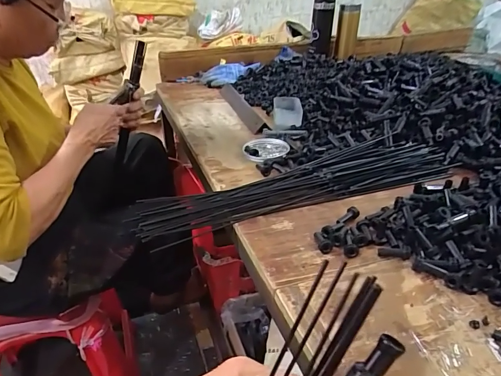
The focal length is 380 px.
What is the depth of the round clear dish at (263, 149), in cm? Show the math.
Opposite edges: (245, 155), (287, 142)
Real size ≈ 8.8 cm
Size in pixels = √((287 - 245)² + (155 - 142)²) = 44 px
Depth = focal length × real size / size in pixels = 380 × 8.8 / 44 = 76.0 cm
